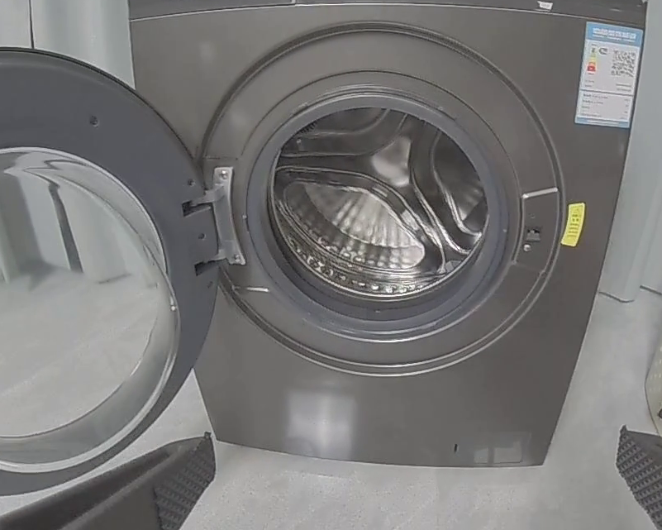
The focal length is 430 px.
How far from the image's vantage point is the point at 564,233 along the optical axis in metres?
0.458

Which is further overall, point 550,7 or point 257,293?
point 257,293

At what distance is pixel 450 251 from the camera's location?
56.4 cm

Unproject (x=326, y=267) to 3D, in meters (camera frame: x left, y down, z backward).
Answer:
(0.008, 0.003, -0.617)

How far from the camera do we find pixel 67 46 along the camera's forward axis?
39.78 inches

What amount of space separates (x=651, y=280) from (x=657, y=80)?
0.607m

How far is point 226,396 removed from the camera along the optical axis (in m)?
0.712

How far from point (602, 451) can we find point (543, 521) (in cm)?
20.3

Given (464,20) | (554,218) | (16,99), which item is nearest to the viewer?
(16,99)

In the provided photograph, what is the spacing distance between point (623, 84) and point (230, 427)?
78.6 cm

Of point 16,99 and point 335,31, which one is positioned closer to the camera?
point 16,99

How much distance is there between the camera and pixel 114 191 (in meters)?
0.412

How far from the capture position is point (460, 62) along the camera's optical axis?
0.402 m

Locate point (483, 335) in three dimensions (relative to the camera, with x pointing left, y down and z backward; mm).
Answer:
(-201, 97, -553)

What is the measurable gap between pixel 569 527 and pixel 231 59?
82.5 centimetres

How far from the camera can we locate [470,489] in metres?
0.668

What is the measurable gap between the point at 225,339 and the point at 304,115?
35.5cm

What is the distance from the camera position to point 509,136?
430 mm

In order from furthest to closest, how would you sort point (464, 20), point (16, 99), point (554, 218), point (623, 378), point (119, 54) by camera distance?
point (119, 54) → point (623, 378) → point (554, 218) → point (464, 20) → point (16, 99)

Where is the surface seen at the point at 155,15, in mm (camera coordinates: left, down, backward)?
(212, -281, -441)

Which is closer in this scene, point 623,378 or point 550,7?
point 550,7

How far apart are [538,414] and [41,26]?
1.445m

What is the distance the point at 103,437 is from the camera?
0.428 metres
